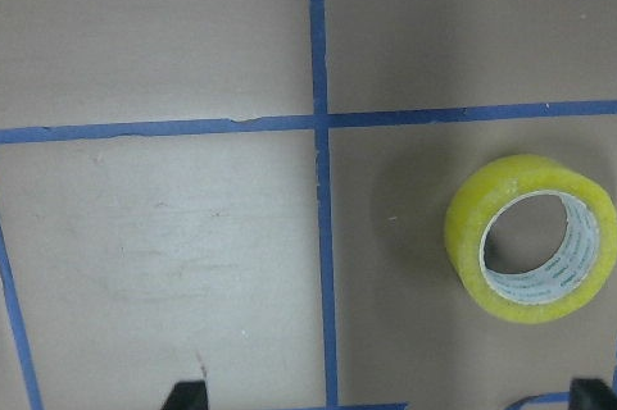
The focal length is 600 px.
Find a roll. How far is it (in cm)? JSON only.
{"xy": [545, 292], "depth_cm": 42.7}
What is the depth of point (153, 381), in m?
0.475
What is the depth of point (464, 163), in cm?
43.0
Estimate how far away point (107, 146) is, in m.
0.412
